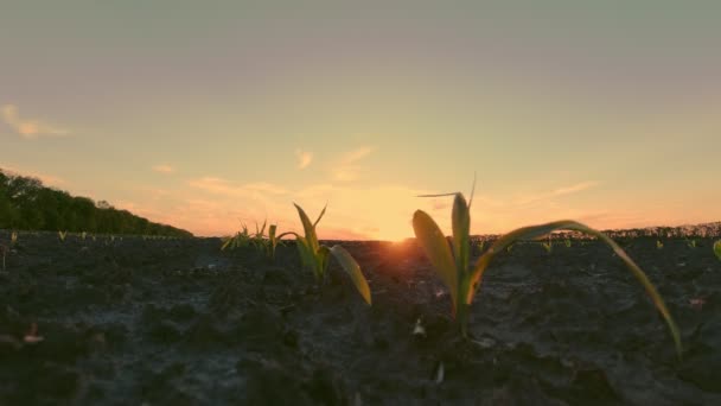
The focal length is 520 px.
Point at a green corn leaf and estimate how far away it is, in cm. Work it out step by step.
Position in the image: (585, 229)
Opposite edges: (497, 241), (665, 305)
Span in the image = sqrt((665 - 497)^2 + (305 - 241)^2) = 180 px
True span ≈ 9.3 cm
Distance = focal length * true span / span in the image = 520 * 9.3 / 180 = 26.9 cm
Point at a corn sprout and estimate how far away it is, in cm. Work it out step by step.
Position in the image: (472, 276)
Opposite edges: (420, 242), (655, 287)
Span in the image = sqrt((655 - 420)^2 + (287 - 242)^2) = 239 px
True span ≈ 13.3 cm
Distance = focal length * true span / span in the image = 520 * 13.3 / 239 = 28.9 cm
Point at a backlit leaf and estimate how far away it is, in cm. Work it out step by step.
Position in the image: (436, 249)
Opposite edges: (418, 210), (454, 310)
Span in the image = sqrt((454 - 418)^2 + (310 - 210)^2) = 106 px
True span ≈ 6.0 cm
Distance = focal length * true span / span in the image = 520 * 6.0 / 106 = 29.4 cm
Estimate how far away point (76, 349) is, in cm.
23.8
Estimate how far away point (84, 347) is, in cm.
24.0
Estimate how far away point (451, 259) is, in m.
0.294
